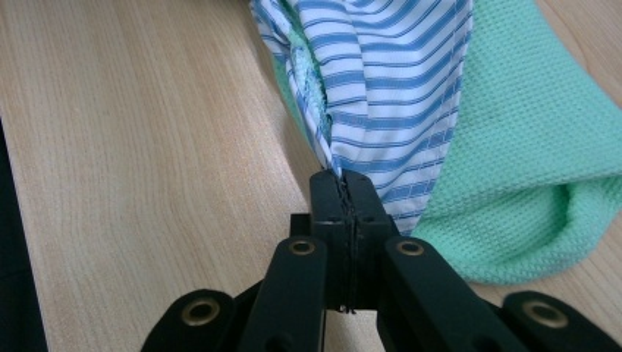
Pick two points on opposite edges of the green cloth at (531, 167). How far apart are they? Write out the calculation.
Real span: about 9.9 cm
Edges: (500, 281), (564, 48)
Span in pixels = sqrt((564 - 500)^2 + (281 - 48)^2) = 242 px
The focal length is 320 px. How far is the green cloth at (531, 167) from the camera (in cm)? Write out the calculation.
Depth = focal length * real span / span in pixels = 320 * 9.9 / 242 = 13.1 cm
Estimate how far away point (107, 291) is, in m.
0.108
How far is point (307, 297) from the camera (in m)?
0.057
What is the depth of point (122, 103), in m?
0.131
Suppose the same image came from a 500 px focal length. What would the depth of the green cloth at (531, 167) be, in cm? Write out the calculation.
Depth = focal length * real span / span in pixels = 500 * 9.9 / 242 = 20.5 cm
